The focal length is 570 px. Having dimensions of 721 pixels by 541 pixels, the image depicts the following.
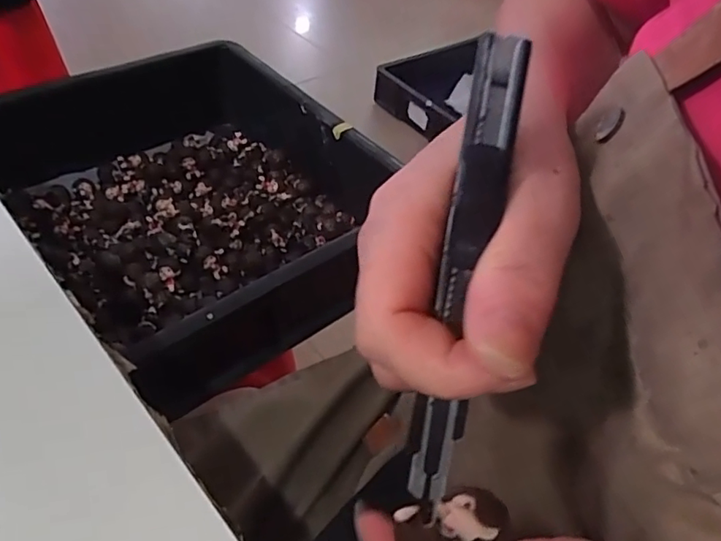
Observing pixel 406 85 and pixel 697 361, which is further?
pixel 406 85

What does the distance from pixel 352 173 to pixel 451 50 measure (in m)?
1.216

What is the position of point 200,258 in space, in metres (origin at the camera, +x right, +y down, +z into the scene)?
(-0.169, -0.013, 0.602)

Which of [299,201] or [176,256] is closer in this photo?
[176,256]

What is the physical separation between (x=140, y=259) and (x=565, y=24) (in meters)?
0.470

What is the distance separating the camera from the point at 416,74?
1.633m

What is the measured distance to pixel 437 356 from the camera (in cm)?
15.0

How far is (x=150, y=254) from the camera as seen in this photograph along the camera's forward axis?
0.605m

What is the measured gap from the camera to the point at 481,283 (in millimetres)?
150

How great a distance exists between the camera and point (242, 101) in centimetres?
82.2

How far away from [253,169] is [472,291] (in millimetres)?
640

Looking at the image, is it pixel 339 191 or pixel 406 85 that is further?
pixel 406 85

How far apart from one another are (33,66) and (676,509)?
149.6 centimetres

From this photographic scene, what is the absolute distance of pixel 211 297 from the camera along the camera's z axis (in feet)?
1.920

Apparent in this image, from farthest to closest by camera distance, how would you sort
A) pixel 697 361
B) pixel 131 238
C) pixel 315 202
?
pixel 315 202 > pixel 131 238 > pixel 697 361

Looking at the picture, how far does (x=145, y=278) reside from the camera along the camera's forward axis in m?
0.562

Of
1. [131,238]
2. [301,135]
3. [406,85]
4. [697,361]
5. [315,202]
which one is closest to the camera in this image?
[697,361]

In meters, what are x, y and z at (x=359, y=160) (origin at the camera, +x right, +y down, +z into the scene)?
(-0.002, -0.131, 0.674)

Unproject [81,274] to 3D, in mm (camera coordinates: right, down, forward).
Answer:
(-282, 4, 580)

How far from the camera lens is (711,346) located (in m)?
0.139

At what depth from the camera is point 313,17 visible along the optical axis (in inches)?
105.42

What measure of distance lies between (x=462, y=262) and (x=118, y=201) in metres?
0.613

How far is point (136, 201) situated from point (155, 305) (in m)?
0.182
